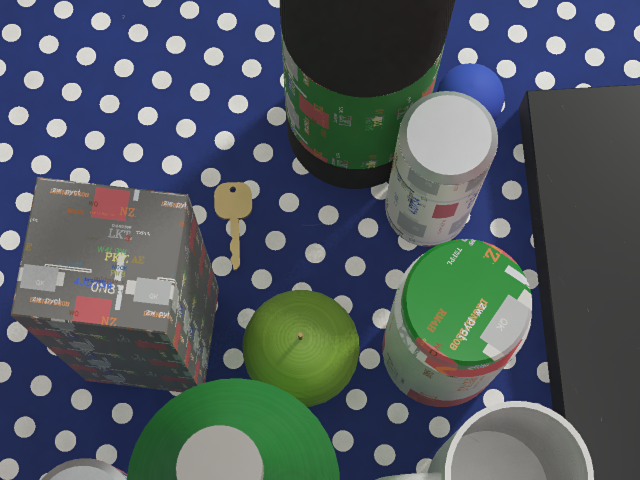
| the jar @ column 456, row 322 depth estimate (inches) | 24.2 |
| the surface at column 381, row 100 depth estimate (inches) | 25.1 |
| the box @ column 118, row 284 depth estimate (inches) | 22.1 |
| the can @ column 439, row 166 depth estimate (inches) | 25.3 |
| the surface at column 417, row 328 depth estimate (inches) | 24.2 |
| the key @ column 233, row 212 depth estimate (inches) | 30.4 |
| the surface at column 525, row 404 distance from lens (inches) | 24.9 |
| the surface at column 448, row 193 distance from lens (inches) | 26.0 |
